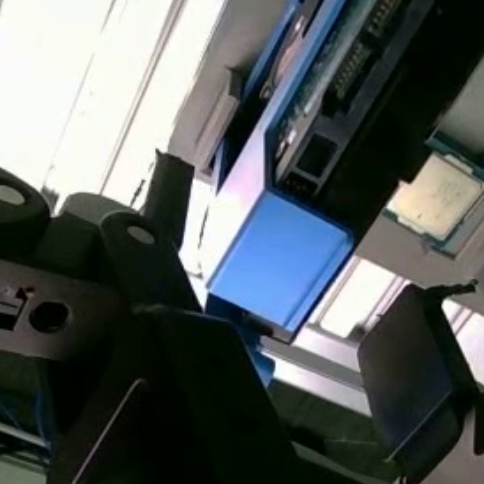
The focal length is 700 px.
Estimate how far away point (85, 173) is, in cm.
30.1
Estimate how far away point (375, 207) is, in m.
0.142
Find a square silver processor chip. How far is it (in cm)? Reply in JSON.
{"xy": [430, 205], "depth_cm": 28.6}
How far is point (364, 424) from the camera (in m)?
1.393
